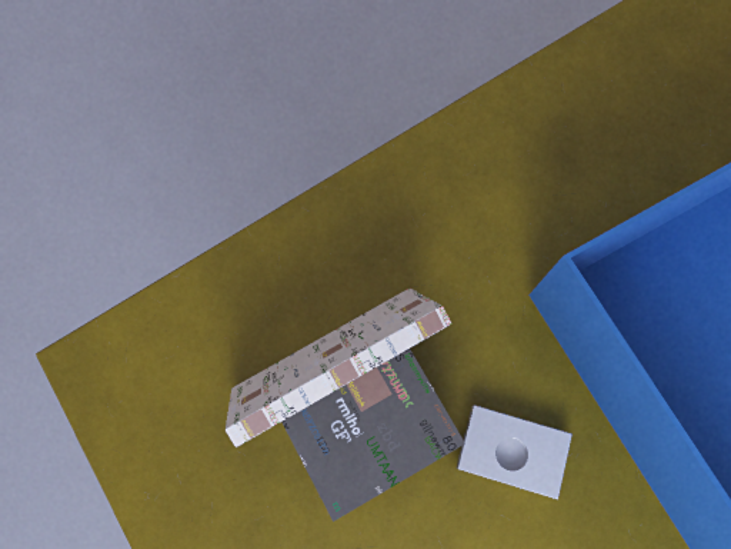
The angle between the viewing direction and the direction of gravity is 15 degrees.
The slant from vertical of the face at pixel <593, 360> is 0 degrees.
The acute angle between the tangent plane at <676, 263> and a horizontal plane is 0 degrees.
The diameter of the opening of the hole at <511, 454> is 2.6 centimeters.
